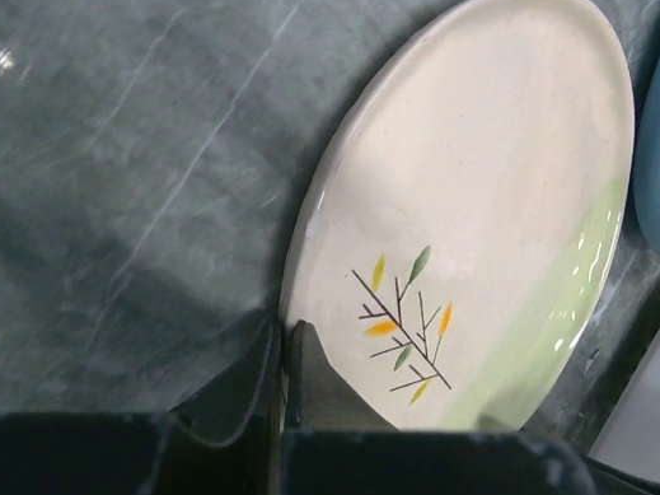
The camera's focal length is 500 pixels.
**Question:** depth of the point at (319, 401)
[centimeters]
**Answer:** Roughly 8.5 cm.

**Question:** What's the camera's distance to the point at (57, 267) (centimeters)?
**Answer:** It's 11.1 cm away.

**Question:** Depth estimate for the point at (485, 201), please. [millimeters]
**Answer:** The point at (485, 201) sits about 193 mm away.

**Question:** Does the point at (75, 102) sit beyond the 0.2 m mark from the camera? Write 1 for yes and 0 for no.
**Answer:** 0

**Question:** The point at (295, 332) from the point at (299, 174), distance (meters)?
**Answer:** roughly 0.047 m

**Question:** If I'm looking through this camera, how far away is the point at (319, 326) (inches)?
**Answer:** 6.2 in from the camera.

